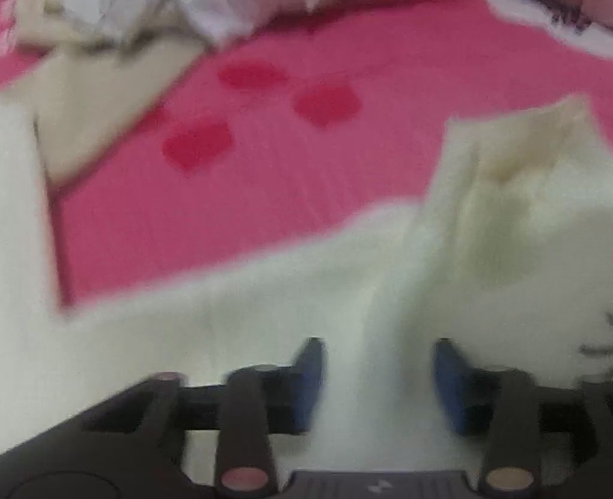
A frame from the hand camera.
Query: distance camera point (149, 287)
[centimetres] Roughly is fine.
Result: 21
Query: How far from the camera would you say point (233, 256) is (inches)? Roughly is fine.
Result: 9
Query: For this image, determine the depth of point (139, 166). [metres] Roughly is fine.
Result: 0.26
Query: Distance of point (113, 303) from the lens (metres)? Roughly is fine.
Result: 0.19
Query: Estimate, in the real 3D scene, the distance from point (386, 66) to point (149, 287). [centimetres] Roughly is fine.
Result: 24
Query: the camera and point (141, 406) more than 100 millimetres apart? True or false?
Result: False
